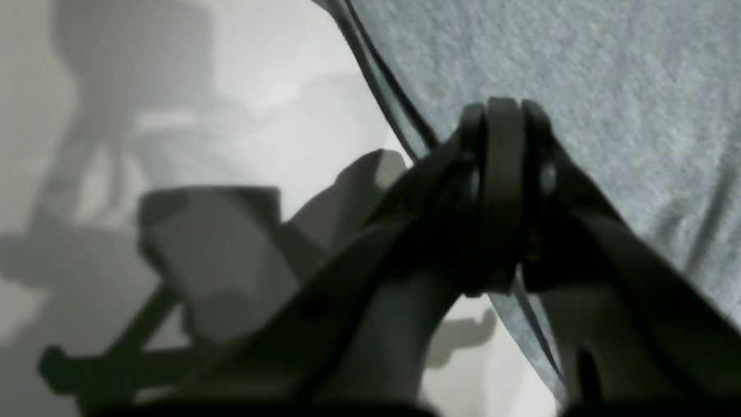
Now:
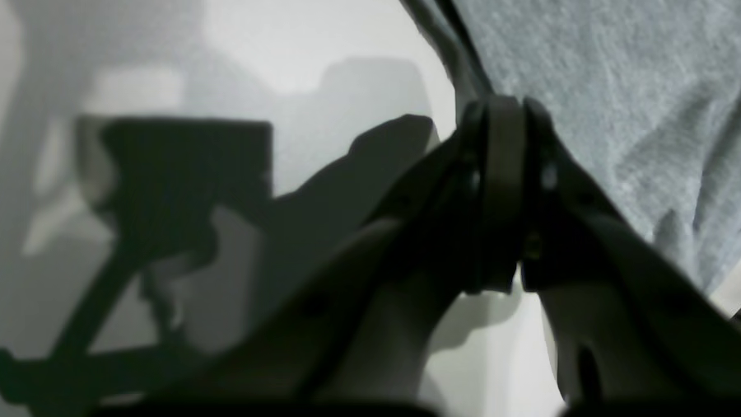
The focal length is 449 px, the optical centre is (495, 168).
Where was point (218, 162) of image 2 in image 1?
hidden
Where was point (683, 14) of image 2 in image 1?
[651, 151]
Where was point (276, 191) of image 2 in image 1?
hidden
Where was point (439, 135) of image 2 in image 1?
hidden
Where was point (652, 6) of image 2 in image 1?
[624, 150]
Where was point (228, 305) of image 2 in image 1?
hidden
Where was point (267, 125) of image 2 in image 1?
hidden
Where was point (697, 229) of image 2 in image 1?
hidden
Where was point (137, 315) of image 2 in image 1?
out of view
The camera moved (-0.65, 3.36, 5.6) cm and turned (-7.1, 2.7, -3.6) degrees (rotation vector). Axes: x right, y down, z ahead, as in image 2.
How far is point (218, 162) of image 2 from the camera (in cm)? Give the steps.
Same point in image 1: hidden, so can't triangulate
Depth ≈ 13.4 cm
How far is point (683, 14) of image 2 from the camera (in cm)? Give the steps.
Same point in image 1: (651, 151)
Lens distortion: small
Corrected for the turn = (651, 151) rotated by (7.1, -2.7, 3.6) degrees = (632, 105)
Parallax in y = 105 - 14 = 91 px
Pixels from centre = 105 - 168 = -63 px
Depth = (focal length × move down - pixels from centre × move ahead) / parallax = (449 × 3.36 - (-63) × 5.6) / 91 = (1508.64 - (-352.8)) / 91 = 1861.44 / 91 = 20.5 cm
